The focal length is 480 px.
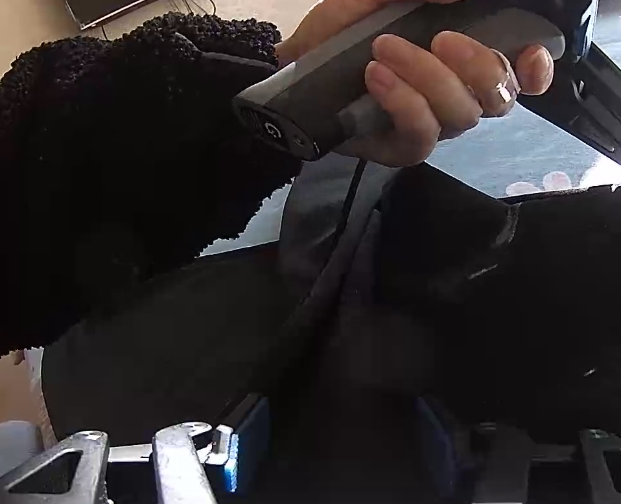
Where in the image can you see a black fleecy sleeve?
[37,206]

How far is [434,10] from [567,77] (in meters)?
0.078

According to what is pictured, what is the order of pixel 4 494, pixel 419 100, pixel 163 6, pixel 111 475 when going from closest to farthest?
pixel 4 494, pixel 111 475, pixel 419 100, pixel 163 6

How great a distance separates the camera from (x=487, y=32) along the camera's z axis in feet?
0.572

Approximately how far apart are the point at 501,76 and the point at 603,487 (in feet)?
0.508

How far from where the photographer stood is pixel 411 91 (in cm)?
17.3

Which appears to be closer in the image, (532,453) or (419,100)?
(532,453)

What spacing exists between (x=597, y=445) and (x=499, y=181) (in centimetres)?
24.8

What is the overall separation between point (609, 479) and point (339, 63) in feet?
0.543

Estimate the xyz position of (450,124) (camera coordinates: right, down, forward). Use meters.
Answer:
(0.054, -0.051, 0.181)

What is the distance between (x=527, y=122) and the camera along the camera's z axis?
359mm

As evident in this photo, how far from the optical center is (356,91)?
0.179 meters

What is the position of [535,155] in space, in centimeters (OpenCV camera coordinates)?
(15.3, -7.0, 30.4)

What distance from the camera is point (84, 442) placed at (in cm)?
8.1

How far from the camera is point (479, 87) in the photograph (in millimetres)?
170

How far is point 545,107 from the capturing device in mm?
228

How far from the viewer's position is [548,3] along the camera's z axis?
6.62 inches
